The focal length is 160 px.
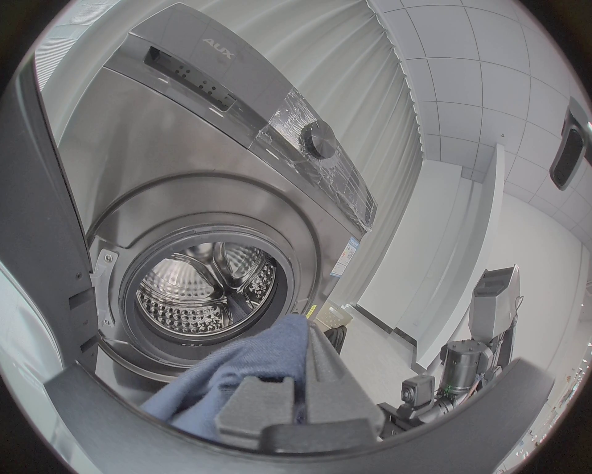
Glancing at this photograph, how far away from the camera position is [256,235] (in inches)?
9.13

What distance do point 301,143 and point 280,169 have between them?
0.158ft

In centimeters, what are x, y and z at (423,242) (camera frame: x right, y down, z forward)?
(193.0, 8.6, 201.5)

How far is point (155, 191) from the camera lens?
0.446ft

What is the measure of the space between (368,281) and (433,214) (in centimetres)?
147.8

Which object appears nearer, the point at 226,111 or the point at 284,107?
the point at 226,111

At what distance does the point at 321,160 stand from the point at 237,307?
19.65 inches

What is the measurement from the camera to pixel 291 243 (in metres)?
0.289

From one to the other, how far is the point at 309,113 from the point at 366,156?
120.4 cm

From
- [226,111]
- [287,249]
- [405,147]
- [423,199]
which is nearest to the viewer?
[226,111]

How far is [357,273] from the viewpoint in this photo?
1921mm

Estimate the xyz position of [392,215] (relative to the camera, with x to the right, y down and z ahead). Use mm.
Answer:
(1311, -288, 1965)

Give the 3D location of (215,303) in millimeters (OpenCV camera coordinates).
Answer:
(-307, 255, 547)

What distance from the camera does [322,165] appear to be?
24.1 centimetres

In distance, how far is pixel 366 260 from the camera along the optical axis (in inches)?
76.09

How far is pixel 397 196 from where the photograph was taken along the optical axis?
187.3 cm

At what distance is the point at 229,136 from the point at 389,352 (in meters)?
2.112

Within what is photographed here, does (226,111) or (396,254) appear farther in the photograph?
(396,254)

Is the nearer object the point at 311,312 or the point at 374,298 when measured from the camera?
the point at 311,312

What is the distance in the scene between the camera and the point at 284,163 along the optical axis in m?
0.206

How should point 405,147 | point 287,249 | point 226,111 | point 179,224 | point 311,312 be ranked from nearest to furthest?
point 226,111 → point 179,224 → point 287,249 → point 311,312 → point 405,147

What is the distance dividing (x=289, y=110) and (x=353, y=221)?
0.887 feet

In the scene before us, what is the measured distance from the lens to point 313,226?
29.0 cm
